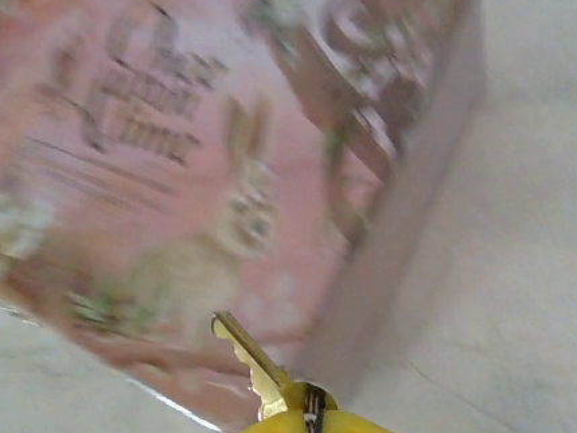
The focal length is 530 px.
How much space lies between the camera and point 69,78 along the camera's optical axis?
0.212 m

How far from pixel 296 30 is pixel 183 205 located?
6.8 cm

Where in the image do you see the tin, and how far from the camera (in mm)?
(191,148), 177 mm

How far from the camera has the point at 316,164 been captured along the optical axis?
15.8 centimetres

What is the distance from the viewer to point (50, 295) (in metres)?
0.180

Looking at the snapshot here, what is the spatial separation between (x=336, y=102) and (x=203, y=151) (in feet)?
0.152

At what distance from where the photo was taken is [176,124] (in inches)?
7.22

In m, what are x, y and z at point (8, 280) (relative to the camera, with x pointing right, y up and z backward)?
(-0.100, -0.023, -0.189)

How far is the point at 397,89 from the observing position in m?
0.156

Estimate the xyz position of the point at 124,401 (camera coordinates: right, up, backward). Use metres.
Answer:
(-0.080, -0.090, -0.254)

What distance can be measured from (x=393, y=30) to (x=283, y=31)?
0.123 ft

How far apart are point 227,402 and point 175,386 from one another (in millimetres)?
18

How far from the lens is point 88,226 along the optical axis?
184mm

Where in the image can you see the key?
(248,357)

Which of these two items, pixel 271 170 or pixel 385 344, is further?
pixel 385 344

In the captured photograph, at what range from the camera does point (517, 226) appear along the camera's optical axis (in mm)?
213

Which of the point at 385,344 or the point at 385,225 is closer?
the point at 385,225

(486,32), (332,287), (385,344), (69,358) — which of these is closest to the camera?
(332,287)

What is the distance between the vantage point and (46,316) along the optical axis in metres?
0.178
